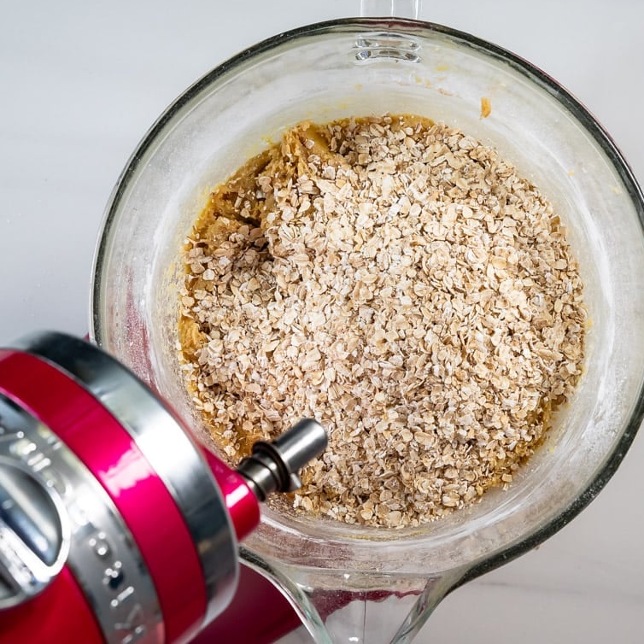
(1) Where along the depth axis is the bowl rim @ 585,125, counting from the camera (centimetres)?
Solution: 45.5cm.
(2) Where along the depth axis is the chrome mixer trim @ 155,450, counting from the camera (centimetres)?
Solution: 32.9cm.
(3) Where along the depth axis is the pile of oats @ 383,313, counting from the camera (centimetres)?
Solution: 45.9cm.
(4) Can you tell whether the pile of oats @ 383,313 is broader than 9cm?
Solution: Yes.
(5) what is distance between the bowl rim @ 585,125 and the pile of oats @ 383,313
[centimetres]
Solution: 11.7cm.
